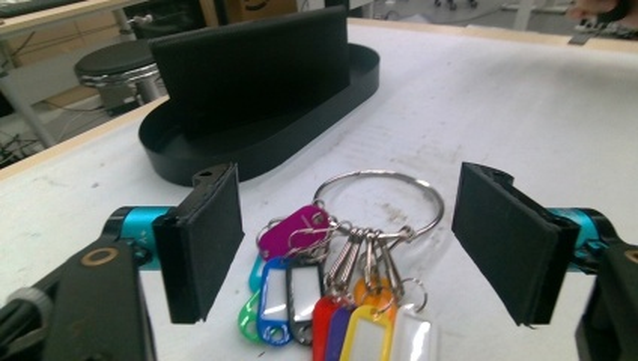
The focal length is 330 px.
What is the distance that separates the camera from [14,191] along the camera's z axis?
29.4cm

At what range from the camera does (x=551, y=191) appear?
23.3cm

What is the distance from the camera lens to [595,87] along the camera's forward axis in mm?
343

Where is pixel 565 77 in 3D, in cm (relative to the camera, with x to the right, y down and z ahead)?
(28.1, -11.8, 37.0)

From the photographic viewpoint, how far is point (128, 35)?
1.620m

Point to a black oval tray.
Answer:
(256, 142)

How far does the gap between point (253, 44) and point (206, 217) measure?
0.267 metres

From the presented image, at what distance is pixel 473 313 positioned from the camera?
17.0 centimetres

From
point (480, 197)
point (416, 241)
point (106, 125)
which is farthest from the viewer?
point (106, 125)

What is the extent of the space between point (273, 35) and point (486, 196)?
0.903 feet

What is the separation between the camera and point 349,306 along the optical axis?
0.554 ft

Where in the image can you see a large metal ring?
(381, 197)

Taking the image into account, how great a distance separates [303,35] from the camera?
319mm

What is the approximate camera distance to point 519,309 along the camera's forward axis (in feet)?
0.253

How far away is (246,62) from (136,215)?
0.862 ft

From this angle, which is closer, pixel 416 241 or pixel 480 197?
pixel 480 197

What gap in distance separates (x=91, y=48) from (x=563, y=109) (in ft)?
6.278

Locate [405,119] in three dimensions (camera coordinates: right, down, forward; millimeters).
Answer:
(87, -61, 328)

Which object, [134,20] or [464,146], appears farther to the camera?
[134,20]
